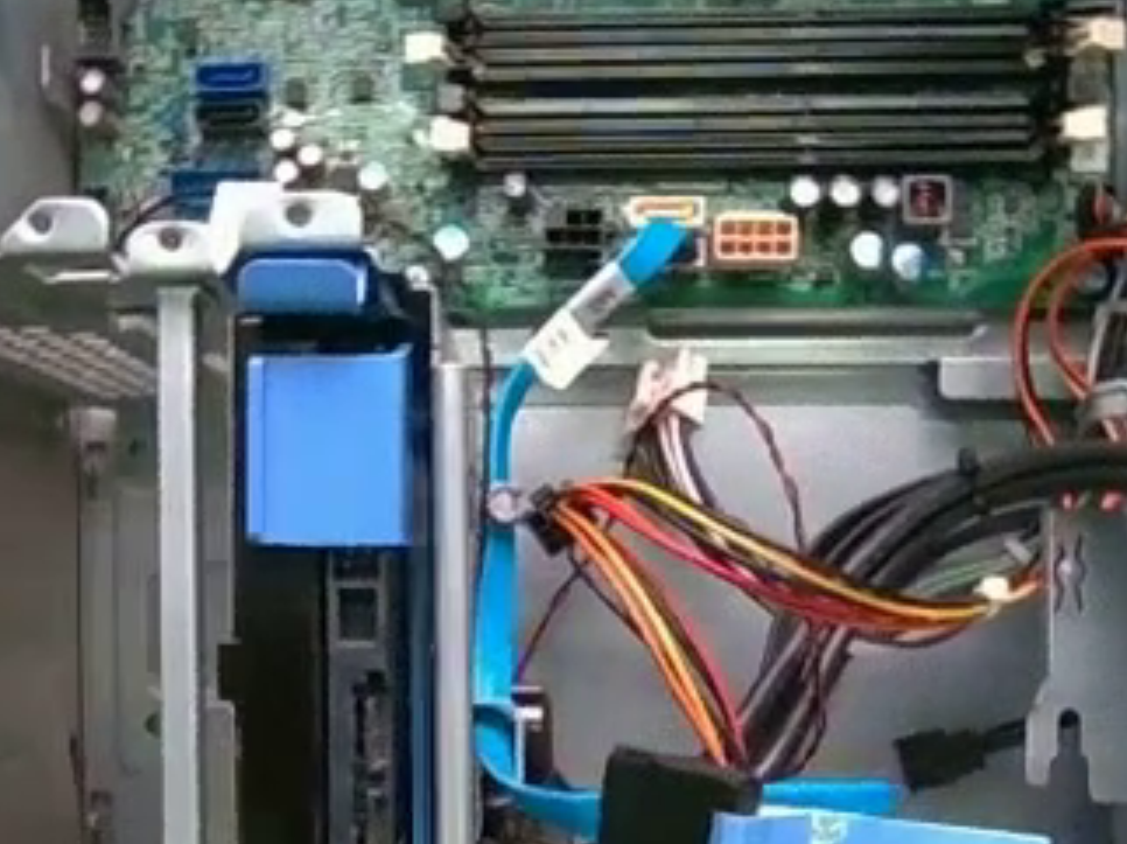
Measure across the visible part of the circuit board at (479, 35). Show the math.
Real size ≈ 22.5 cm
Endpoints: (85, 35), (1065, 35)
Size in pixels = 1065 - 85 = 980 px
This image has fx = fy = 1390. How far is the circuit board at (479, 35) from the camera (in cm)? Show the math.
Depth = focal length * real size / size in pixels = 1390 * 22.5 / 980 = 31.9 cm
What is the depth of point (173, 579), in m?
0.20
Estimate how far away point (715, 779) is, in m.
0.14
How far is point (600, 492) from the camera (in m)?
0.29
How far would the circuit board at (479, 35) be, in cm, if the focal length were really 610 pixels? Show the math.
Depth = focal length * real size / size in pixels = 610 * 22.5 / 980 = 14.0 cm
